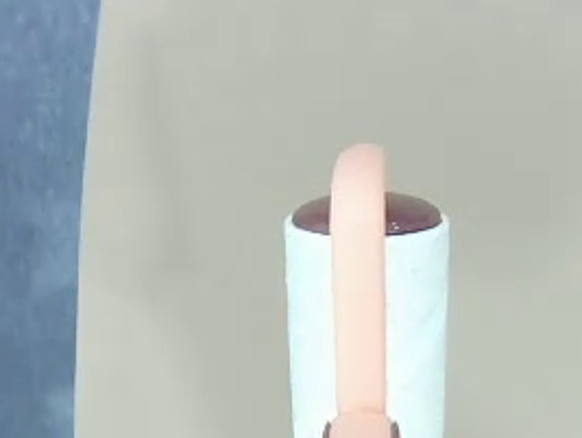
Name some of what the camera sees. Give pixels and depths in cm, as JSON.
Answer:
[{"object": "lint roller", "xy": [410, 351], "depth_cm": 18.7}]

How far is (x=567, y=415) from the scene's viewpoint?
35.4 cm

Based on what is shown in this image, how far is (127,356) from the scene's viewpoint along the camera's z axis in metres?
0.39

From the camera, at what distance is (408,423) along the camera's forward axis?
0.622 ft

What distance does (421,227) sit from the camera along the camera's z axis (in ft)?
0.63

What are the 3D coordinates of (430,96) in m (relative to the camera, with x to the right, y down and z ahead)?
(0.063, -0.057, 0.360)

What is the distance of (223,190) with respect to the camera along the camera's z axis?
37.7cm

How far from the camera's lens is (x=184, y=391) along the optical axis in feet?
1.26

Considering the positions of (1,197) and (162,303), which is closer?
(162,303)

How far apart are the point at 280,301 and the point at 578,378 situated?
14.7 centimetres

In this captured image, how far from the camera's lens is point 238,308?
1.238ft

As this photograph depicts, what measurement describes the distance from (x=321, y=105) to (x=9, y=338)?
116.8cm

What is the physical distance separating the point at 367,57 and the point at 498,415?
18.0 centimetres

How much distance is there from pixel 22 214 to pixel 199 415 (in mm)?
1077

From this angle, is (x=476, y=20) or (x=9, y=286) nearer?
(x=476, y=20)

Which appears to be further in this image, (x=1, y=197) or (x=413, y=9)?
(x=1, y=197)

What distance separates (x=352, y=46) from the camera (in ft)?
1.20

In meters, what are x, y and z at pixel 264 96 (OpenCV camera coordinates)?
(-0.013, -0.058, 0.372)
